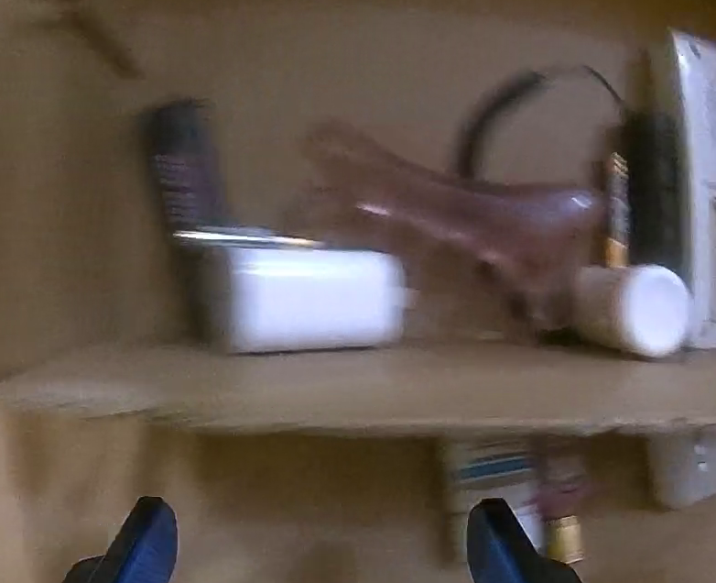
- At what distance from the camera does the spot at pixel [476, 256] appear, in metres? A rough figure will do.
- 0.18 m
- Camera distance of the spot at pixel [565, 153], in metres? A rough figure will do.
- 0.19 m
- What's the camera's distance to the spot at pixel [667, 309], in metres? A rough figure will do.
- 0.15 m
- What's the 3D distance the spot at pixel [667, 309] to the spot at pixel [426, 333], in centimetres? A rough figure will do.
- 8 cm
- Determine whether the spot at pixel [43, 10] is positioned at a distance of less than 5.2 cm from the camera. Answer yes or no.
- no
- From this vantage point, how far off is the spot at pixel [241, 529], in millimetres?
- 153 mm
